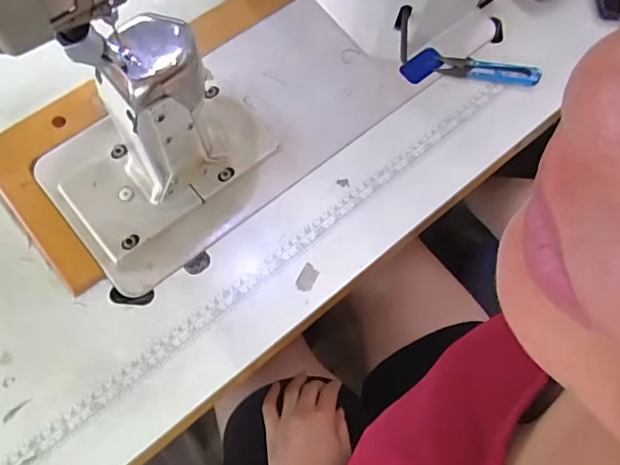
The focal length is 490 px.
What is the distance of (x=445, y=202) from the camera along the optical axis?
1.680ft

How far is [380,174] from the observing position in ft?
1.71

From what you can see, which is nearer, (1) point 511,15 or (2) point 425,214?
(2) point 425,214

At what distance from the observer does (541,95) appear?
0.55 metres

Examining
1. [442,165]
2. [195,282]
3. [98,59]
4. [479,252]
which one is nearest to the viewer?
[98,59]

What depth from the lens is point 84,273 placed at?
0.47 meters

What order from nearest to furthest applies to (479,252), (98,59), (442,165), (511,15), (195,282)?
(98,59) < (195,282) < (442,165) < (511,15) < (479,252)

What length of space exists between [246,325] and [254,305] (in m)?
0.02

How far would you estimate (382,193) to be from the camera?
1.681ft

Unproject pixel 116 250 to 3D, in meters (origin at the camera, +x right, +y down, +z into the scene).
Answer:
(-0.186, 0.017, 0.474)

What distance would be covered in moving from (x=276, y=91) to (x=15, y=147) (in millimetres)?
251

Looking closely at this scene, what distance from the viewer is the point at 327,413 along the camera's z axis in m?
0.52

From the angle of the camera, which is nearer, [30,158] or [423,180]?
[30,158]

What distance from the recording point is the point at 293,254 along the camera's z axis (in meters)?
0.48

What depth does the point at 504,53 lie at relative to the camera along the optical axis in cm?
58.7

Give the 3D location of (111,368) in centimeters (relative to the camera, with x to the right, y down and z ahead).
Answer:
(-17.9, 12.2, 44.5)

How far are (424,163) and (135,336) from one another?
339 millimetres

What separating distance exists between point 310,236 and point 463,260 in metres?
0.64

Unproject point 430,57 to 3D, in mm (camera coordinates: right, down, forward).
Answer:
(142, -207, 585)

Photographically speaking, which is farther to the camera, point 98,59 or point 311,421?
point 311,421

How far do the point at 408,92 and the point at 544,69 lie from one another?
6.13 inches

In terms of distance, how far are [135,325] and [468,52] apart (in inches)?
19.00

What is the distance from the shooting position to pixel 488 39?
60.7 cm
